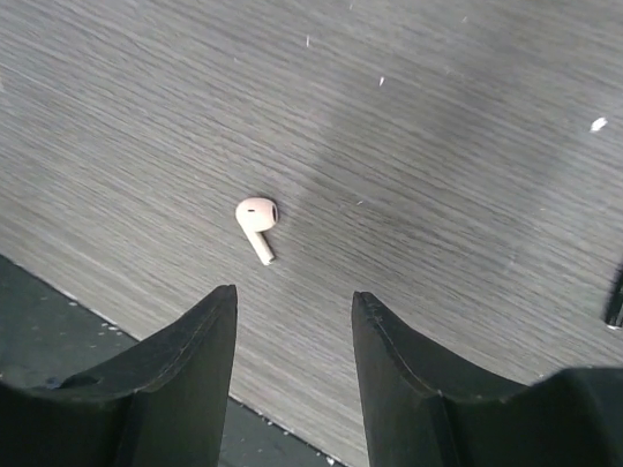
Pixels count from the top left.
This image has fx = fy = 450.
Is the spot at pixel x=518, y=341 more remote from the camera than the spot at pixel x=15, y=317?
no
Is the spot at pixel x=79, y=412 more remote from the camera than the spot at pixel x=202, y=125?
no
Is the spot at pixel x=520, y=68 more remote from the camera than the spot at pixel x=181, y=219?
no
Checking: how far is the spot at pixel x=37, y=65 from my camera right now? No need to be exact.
225mm
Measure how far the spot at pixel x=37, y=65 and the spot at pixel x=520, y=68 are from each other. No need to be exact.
223mm
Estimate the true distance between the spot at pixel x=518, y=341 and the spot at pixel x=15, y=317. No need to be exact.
277mm
